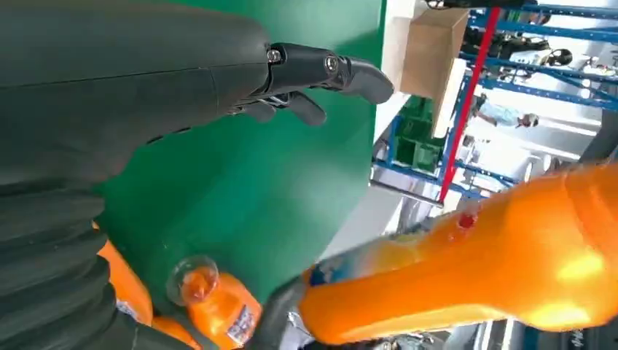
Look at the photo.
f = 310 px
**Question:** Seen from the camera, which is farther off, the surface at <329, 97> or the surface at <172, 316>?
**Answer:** The surface at <329, 97>

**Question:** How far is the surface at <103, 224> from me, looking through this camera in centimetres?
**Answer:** 28.0cm

